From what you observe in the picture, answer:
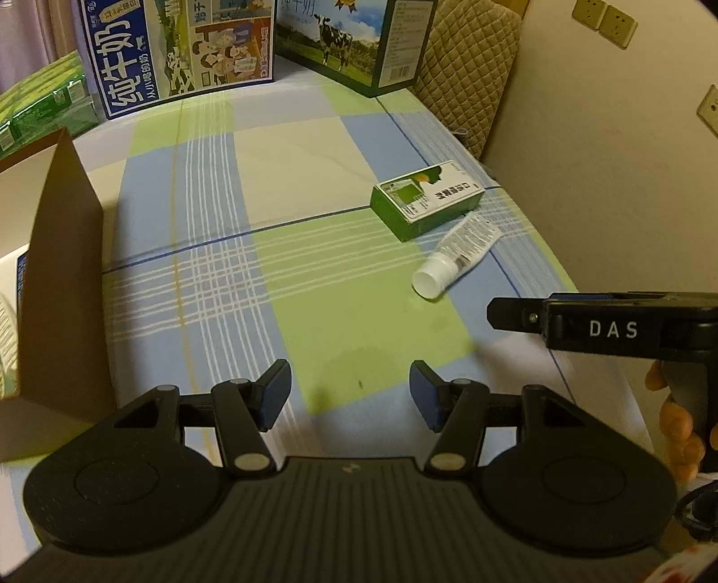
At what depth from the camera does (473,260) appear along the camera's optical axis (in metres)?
0.305

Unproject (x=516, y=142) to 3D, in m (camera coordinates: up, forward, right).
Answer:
(0.411, 0.821, 0.479)

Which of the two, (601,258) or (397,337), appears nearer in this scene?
(397,337)

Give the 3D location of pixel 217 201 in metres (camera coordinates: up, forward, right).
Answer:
(0.086, 0.317, -0.136)

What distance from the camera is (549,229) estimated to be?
0.821 m

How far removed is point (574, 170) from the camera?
679 mm

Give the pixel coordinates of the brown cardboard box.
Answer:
[49,268]

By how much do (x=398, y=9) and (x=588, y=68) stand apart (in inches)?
21.51

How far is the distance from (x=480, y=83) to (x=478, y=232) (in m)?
0.602

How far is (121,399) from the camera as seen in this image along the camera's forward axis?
20.3 centimetres

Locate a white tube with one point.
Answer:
(456, 255)

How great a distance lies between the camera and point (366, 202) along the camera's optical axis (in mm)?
342

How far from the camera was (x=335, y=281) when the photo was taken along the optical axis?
288 mm

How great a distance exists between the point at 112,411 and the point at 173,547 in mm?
211

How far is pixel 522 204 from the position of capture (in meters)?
0.889

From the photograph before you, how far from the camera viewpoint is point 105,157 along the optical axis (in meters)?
0.334

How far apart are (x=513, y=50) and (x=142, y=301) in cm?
92.6

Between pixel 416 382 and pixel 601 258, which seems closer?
pixel 416 382

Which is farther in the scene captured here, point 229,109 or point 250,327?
point 229,109
